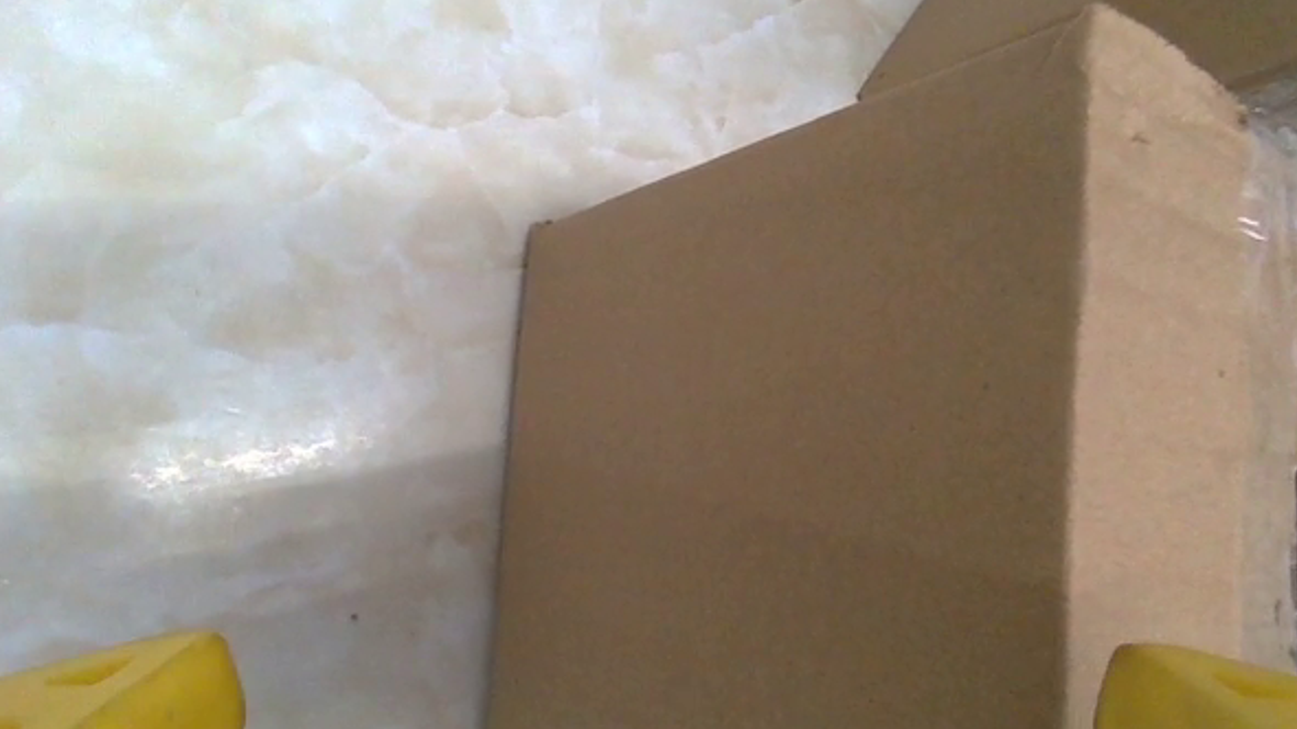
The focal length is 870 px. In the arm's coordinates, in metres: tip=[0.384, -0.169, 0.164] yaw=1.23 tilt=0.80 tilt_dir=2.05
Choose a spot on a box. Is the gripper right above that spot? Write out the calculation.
Box: at (918, 405)
Where the gripper would land: (325, 551)
Gap right in the picture: about 0.044 m
Gap up in the picture: about 0.032 m
Picture right, in the arm's axes = (cos(yaw), sin(yaw)) = (cos(1.23), sin(1.23)) = (0.334, 0.942)
Picture up, in the arm's axes = (-sin(yaw), cos(yaw)) = (-0.942, 0.334)
Move = gap right * picture right + gap up * picture up = 0.044 * (0.334, 0.942) + 0.032 * (-0.942, 0.334) = (-0.015, 0.052) m
Goal = tip + move = (0.384, -0.169) + (-0.015, 0.052) = (0.369, -0.117) m
Distance to move = sqrt((-0.015)^2 + 0.052^2) = 0.054 m
Lined up (within 0.02 m)? 0.054 >= 0.02, so no
